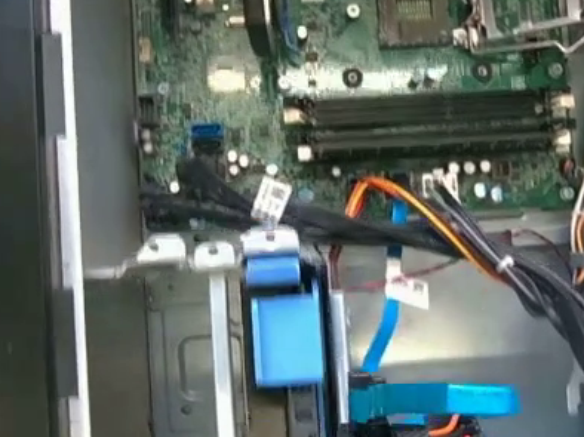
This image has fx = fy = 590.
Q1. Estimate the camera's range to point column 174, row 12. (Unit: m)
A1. 0.329 metres.

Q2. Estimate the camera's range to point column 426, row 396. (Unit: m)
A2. 0.182 metres.

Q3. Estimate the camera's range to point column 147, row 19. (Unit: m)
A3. 0.336 metres.

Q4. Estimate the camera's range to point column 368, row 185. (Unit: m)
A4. 0.296 metres.

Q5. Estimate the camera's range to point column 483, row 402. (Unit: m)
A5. 0.183 metres.

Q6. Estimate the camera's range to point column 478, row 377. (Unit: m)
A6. 0.337 metres.

